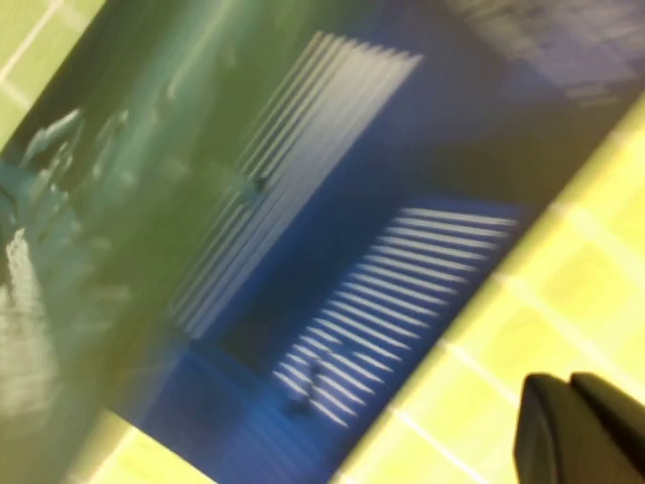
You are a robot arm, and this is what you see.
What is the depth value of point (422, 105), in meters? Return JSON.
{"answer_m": 0.276}

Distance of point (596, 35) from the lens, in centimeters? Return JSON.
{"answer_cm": 28.0}

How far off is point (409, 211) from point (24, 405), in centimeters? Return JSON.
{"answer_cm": 20.5}

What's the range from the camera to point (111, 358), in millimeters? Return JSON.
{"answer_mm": 288}

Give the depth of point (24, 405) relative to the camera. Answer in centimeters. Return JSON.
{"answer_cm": 29.0}

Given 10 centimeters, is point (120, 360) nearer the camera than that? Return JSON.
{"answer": false}

